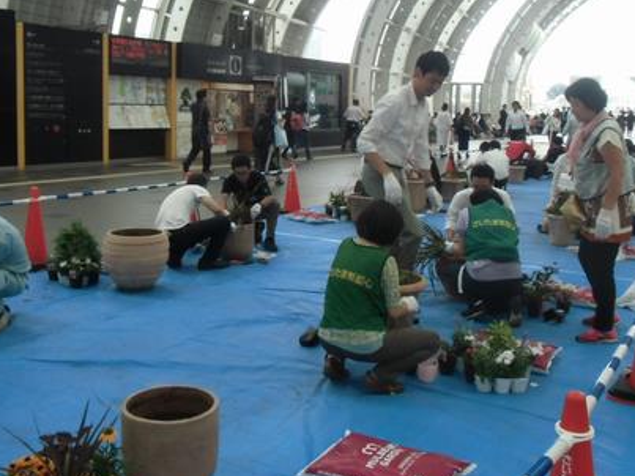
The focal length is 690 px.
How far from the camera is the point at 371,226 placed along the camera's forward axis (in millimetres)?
3750

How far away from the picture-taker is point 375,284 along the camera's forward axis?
374 cm

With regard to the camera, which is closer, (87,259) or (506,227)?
(506,227)

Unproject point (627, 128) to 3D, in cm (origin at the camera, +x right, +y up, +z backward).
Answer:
(1798, 635, -3954)

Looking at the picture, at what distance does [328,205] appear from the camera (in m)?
9.91

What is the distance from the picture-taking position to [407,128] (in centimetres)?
520

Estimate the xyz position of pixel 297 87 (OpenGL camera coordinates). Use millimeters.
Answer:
(-701, 5191, -23568)

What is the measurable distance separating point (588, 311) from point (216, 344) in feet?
10.1

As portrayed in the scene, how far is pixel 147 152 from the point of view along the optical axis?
60.2 ft

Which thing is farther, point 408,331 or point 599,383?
point 408,331

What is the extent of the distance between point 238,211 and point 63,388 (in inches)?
134

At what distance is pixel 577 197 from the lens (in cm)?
466

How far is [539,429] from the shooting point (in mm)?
3610

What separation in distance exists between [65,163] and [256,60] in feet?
24.6

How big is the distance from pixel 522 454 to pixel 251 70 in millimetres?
18915

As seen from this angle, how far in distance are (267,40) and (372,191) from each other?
20.2 meters

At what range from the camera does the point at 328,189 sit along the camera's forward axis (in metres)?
13.1

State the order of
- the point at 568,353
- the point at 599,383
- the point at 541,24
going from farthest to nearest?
the point at 541,24
the point at 568,353
the point at 599,383

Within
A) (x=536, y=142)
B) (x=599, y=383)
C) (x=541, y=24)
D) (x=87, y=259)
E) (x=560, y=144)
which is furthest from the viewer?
(x=541, y=24)

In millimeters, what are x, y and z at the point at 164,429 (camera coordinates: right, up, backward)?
(-583, -728, -2719)

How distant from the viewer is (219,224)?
664 cm

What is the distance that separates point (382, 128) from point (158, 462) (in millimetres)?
3166
